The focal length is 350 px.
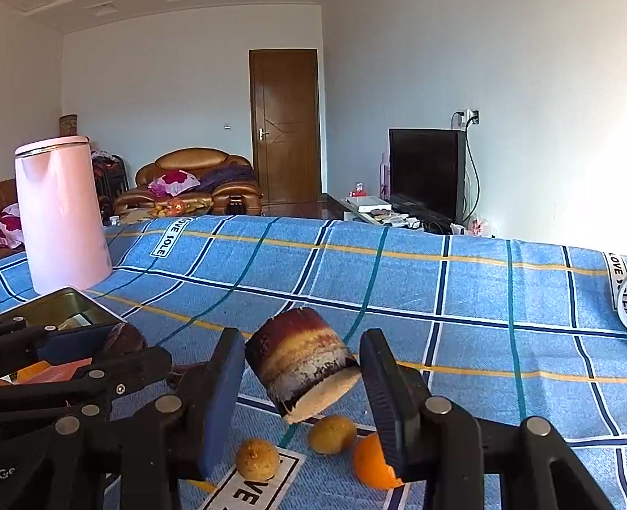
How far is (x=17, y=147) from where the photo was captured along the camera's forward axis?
8.392 feet

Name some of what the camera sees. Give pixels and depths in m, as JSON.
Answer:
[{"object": "orange", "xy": [372, 464], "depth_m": 0.158}, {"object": "tin", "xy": [69, 308], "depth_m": 0.318}, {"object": "small brown fruit", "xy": [257, 459], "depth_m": 0.164}, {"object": "kiwi", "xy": [333, 434], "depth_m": 0.184}]

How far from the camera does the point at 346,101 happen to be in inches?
134.19

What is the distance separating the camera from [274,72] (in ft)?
13.063

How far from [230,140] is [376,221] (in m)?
2.853

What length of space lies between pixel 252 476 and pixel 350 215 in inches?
93.32

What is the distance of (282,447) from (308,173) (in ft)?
14.778

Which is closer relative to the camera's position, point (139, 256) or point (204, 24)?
point (139, 256)

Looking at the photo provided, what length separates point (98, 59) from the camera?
331.5cm

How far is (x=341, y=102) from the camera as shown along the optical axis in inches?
141.46

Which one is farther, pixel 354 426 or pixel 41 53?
pixel 41 53

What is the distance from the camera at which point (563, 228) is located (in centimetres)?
105.2

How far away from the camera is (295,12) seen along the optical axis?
12.193ft

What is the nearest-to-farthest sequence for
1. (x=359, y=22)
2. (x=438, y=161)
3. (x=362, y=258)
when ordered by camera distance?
(x=362, y=258) → (x=438, y=161) → (x=359, y=22)

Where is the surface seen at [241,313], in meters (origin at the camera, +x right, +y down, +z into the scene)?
(-0.076, 0.061, 0.358)

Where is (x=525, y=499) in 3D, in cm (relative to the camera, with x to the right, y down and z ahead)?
(4.2, 4.8, 4.6)

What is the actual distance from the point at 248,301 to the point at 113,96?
4.481m

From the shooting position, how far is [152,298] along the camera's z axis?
38.9 cm
